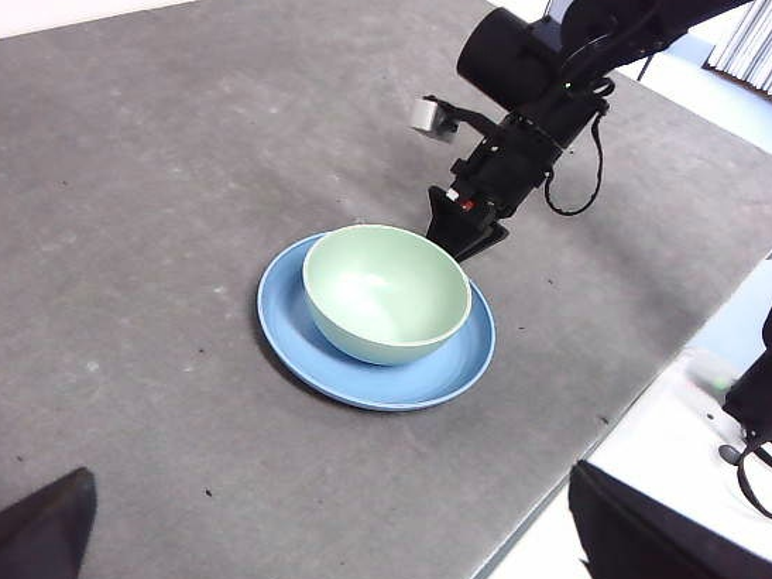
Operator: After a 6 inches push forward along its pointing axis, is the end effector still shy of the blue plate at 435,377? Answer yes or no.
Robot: Yes.
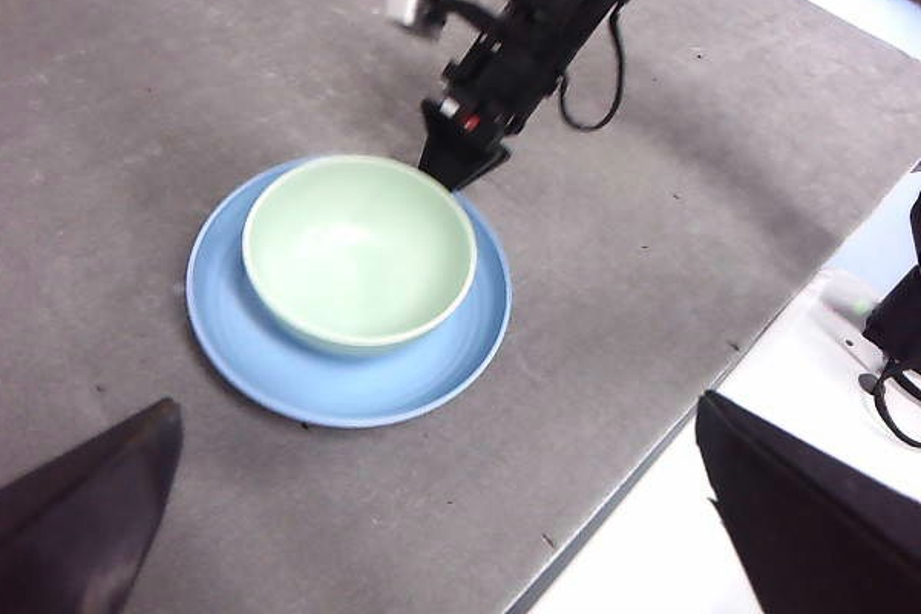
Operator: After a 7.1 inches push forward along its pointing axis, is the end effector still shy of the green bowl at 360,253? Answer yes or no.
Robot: Yes.
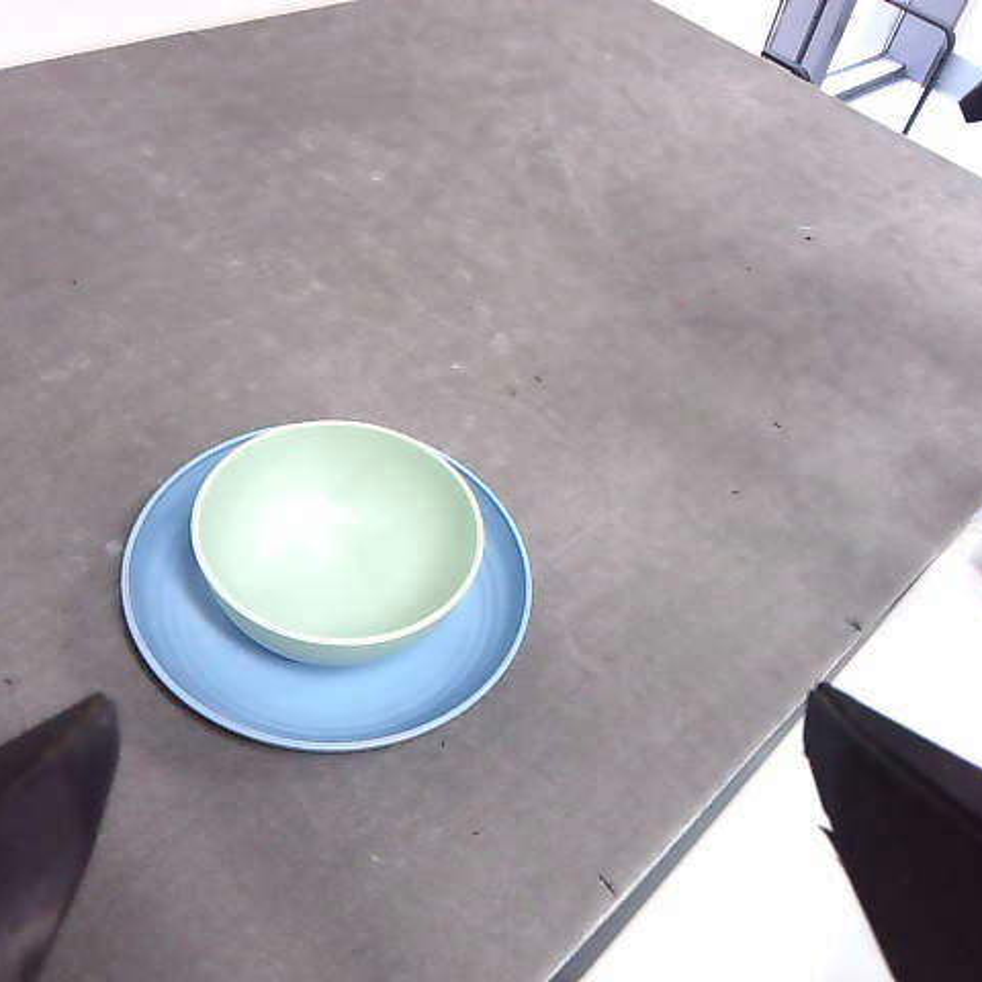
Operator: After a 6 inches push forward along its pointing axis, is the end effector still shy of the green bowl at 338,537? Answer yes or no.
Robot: Yes.
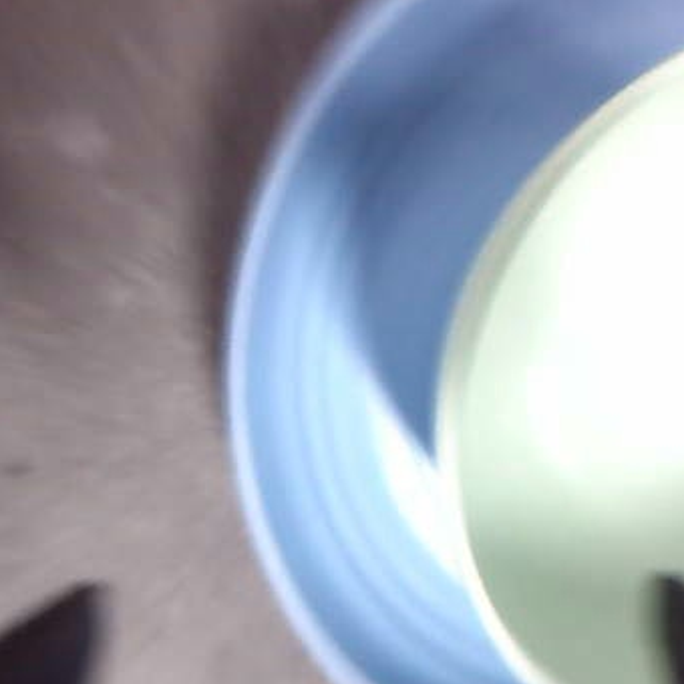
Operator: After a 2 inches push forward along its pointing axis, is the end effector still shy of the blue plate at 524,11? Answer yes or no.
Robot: Yes.
